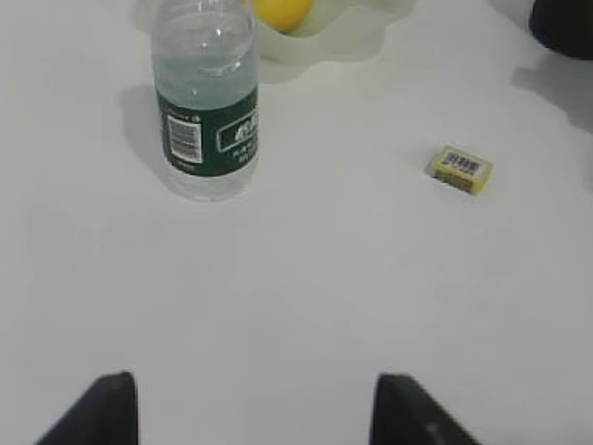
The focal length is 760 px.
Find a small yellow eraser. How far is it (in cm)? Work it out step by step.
Pixel: (457, 168)
Endpoints: (433, 158), (488, 181)
Apparent span = √((488 − 433)² + (181 − 158)²) = 60 px
Actual span ≈ 3.5 cm
Depth = focal length × actual span / apparent span = 760 × 3.5 / 60 = 44.3 cm
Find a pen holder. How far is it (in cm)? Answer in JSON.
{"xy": [578, 20], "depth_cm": 53.6}
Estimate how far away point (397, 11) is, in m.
0.544
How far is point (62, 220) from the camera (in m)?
0.466
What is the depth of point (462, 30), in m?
0.581
